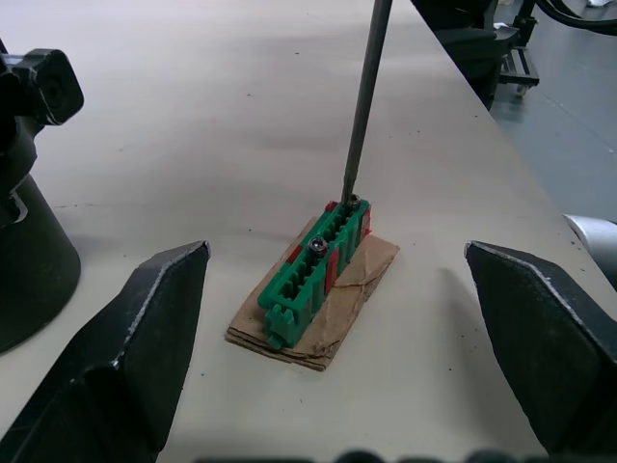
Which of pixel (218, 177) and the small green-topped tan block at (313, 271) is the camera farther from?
Pixel (218, 177).
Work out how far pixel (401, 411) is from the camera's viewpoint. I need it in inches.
About 3.3in.
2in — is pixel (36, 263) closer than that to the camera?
No.
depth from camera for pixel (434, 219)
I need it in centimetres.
About 13.0cm.
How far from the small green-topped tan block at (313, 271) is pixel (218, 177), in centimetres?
About 6.9cm.
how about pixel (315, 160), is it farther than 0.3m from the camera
No.
